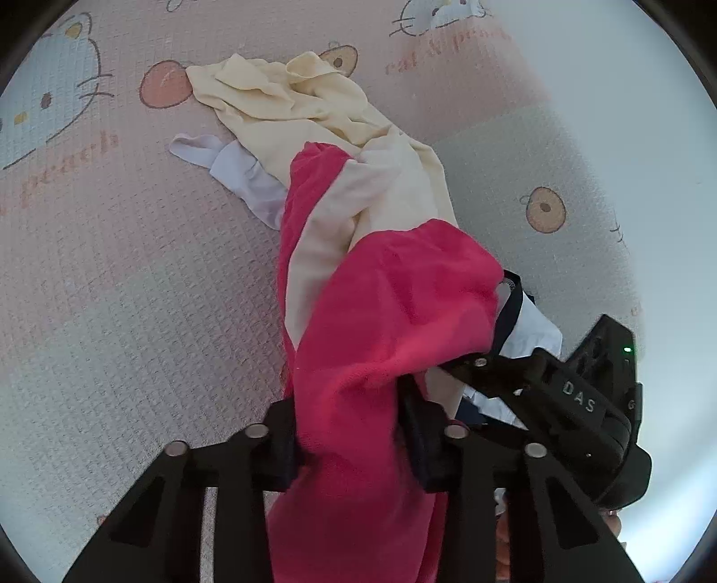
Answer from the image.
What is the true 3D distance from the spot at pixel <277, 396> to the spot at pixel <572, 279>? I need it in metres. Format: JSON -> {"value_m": 0.41}
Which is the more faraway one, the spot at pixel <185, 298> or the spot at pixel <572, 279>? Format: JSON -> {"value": "spot at pixel <572, 279>"}
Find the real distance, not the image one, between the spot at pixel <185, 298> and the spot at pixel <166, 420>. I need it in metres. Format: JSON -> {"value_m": 0.08}
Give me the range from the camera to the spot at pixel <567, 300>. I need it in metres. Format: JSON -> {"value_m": 0.32}
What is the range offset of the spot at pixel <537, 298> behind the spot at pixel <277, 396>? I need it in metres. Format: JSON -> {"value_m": 0.17}
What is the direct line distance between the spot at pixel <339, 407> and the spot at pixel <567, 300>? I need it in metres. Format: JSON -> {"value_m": 0.41}
